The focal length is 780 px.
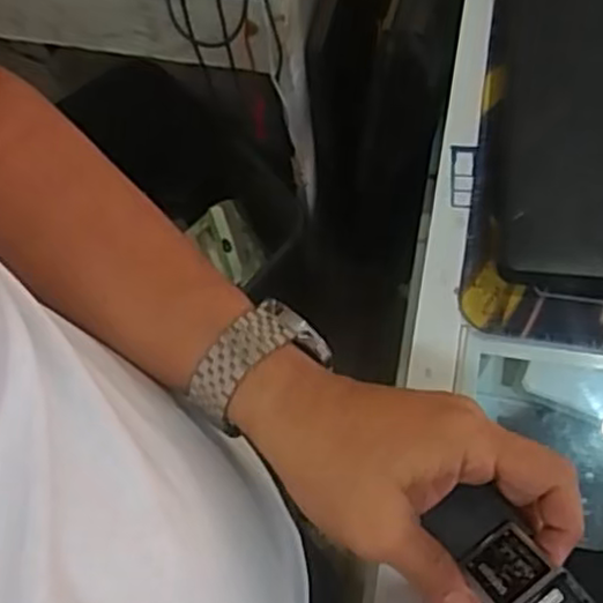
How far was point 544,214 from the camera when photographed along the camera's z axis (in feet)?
1.383

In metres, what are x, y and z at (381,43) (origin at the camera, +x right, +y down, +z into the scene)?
(0.098, -0.296, 0.931)

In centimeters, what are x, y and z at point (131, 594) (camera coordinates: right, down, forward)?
(-6.0, 10.5, 27.7)

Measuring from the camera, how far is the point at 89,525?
0.884ft

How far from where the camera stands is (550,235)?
1.370 feet

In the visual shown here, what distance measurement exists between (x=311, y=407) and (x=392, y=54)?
0.726 metres

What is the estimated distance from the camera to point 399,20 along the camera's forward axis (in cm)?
91.7

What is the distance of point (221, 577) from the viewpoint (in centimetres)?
31.7

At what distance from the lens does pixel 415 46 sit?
950 millimetres

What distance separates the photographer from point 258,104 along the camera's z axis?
1.070 metres

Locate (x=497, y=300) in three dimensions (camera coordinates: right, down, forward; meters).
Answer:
(0.109, 0.001, 0.425)

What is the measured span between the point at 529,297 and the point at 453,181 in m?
0.082

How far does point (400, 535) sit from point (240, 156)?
890mm

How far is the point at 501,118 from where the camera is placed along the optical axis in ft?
1.528

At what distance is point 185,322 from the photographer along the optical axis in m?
0.355
